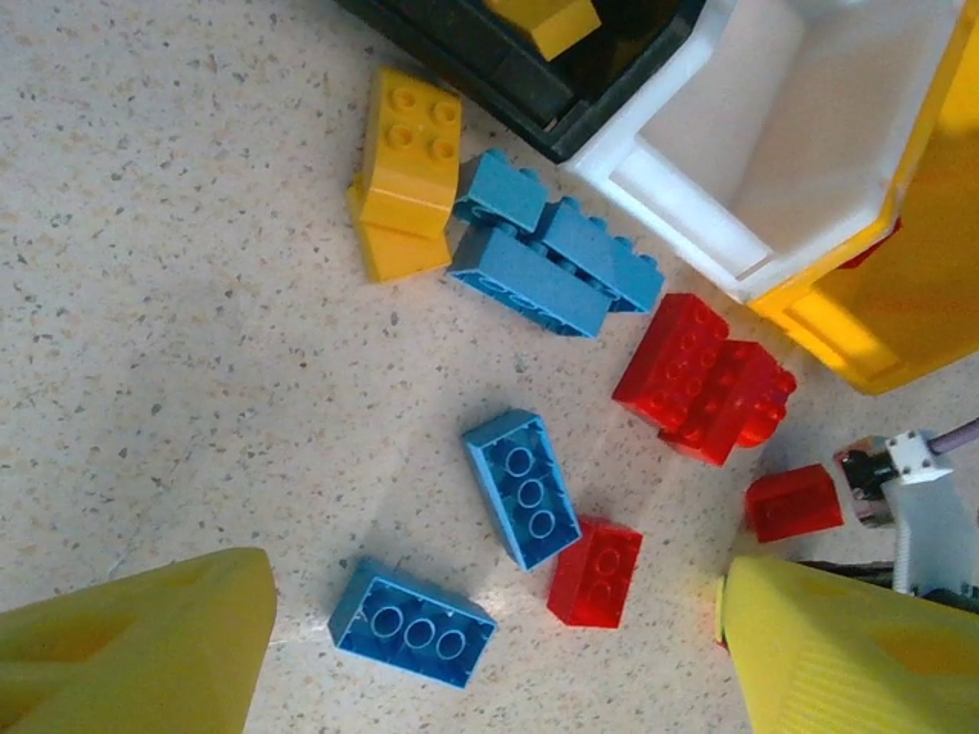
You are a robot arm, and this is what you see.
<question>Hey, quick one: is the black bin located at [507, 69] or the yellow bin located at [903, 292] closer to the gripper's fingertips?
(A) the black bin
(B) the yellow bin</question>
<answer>(A)</answer>
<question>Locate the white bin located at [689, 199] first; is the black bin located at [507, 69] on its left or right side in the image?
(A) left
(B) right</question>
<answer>(A)</answer>
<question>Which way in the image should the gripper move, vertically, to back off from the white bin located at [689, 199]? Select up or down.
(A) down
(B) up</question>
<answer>(A)</answer>
